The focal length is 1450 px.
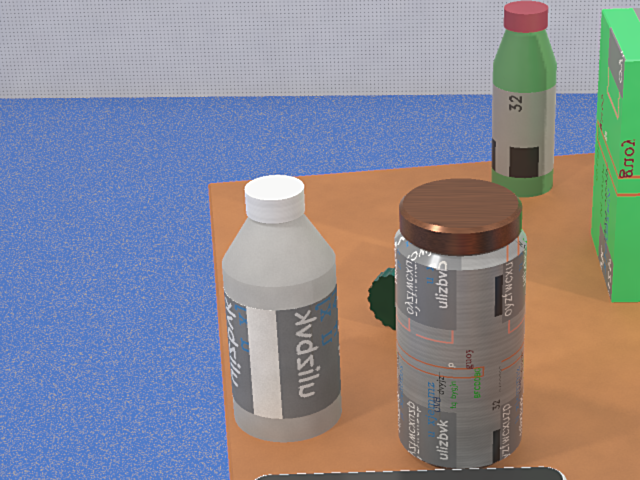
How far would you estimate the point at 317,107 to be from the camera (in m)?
3.39

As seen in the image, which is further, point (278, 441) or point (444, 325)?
point (278, 441)

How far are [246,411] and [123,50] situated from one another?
2.76 meters

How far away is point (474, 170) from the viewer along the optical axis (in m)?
1.07

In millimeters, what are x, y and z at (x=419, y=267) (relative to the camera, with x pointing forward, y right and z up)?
(689, 47, -13)

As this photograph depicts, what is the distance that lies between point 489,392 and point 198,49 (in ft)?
9.15

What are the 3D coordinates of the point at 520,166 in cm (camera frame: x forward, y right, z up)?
(101.4, 14.0, 5.1)

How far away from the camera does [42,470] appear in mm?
2142

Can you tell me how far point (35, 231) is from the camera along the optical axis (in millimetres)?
2861

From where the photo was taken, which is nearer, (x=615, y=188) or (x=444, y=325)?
(x=444, y=325)

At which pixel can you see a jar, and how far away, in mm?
[460, 322], 693 mm

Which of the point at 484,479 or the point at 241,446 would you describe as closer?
the point at 484,479

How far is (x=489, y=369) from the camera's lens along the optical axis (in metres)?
0.71

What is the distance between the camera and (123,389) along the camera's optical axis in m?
2.33

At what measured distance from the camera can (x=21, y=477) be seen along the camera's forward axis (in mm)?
2129

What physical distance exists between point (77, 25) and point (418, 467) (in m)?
2.82

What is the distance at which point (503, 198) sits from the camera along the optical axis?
702mm

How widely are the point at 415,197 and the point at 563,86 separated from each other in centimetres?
275.6
